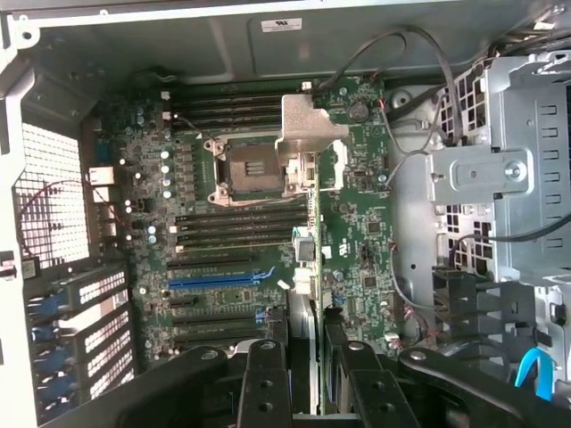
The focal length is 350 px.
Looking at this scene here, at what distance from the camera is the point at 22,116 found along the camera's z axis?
0.781ft

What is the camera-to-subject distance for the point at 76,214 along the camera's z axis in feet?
1.048

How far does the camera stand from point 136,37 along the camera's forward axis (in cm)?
26.7

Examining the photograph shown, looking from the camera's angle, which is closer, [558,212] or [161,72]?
[558,212]

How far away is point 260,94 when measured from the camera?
367 millimetres

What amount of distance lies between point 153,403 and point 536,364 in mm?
321

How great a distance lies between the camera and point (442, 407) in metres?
0.092

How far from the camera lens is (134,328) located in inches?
14.77

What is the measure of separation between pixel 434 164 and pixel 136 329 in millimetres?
341

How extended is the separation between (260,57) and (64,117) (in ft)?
0.586

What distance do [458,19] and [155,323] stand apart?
0.398 meters

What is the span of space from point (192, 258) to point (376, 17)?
0.278 metres

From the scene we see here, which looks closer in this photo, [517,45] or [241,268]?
[517,45]

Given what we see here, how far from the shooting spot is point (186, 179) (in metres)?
0.365

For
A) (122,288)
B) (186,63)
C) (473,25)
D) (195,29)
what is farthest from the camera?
(122,288)

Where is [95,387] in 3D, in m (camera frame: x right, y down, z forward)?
(-0.158, 0.142, 0.292)

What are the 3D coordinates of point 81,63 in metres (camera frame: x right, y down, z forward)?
(-0.168, -0.128, 0.287)

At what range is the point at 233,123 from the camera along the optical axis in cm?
36.9

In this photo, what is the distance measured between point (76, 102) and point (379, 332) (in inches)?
14.53

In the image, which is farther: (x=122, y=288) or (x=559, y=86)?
(x=122, y=288)

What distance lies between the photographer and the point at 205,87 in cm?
36.9

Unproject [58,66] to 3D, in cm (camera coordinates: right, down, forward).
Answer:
(-16.8, -11.3, 25.7)

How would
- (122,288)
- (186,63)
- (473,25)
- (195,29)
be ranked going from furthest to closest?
(122,288), (186,63), (473,25), (195,29)
